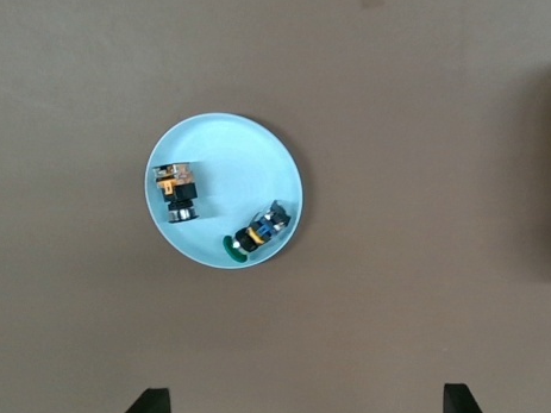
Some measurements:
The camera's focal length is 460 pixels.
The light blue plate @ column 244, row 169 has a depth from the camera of 54.2 centimetres.
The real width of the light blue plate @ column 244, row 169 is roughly 18.5 centimetres.
